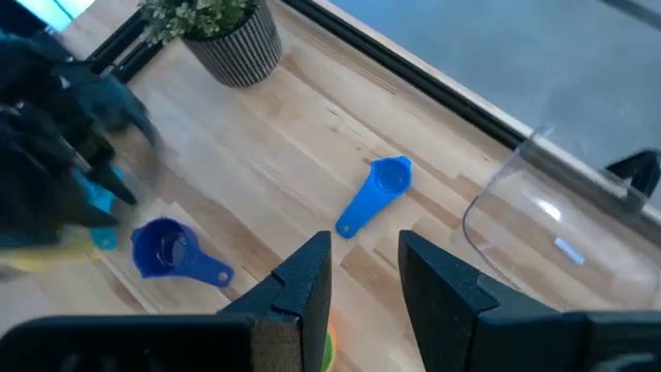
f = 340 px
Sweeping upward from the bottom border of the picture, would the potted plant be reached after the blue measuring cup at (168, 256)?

yes

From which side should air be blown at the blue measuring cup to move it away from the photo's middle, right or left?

right

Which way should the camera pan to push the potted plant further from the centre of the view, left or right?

right

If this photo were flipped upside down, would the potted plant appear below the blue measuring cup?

yes

